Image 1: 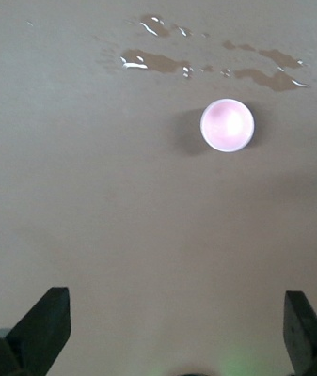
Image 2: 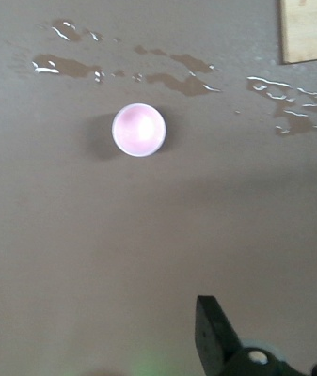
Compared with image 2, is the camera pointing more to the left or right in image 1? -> left
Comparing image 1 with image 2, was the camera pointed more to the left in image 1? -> yes
